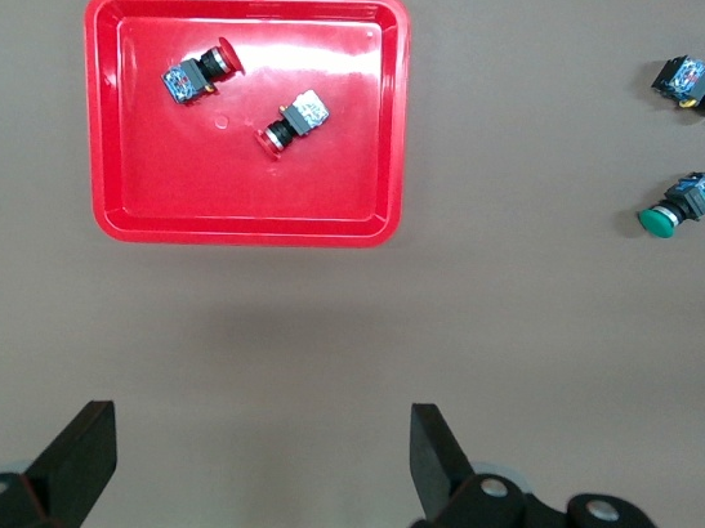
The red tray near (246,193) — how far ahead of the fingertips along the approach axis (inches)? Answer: About 15.8in, forward only.
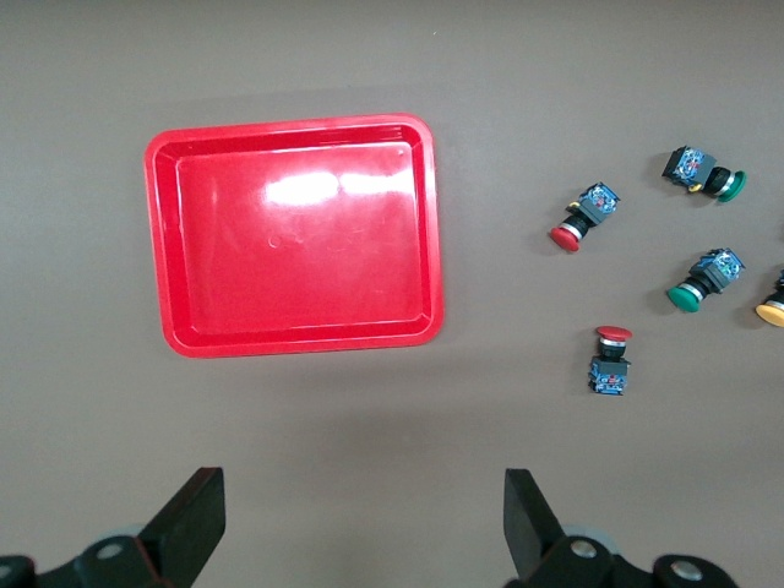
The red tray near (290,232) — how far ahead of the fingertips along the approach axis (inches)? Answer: About 16.4in, forward only.
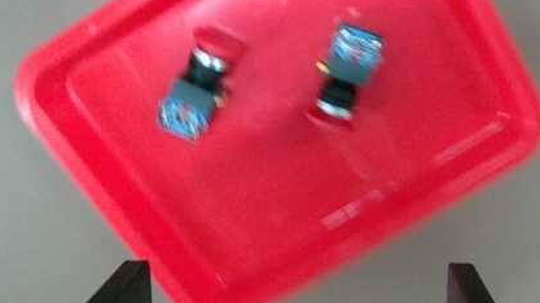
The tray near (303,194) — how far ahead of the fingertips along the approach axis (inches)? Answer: About 9.7in, forward only.
